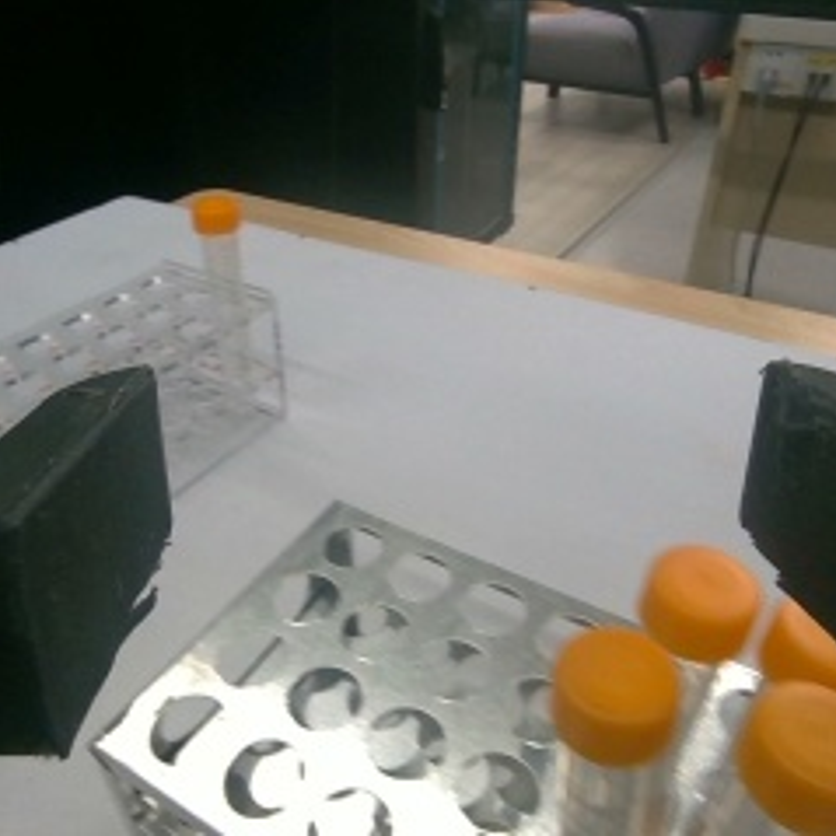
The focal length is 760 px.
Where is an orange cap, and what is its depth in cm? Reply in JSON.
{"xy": [617, 683], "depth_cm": 12.2}
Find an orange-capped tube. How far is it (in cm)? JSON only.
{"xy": [802, 655], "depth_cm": 12.9}
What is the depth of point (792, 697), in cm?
12.0
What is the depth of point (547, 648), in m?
0.20
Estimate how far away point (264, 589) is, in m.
0.21
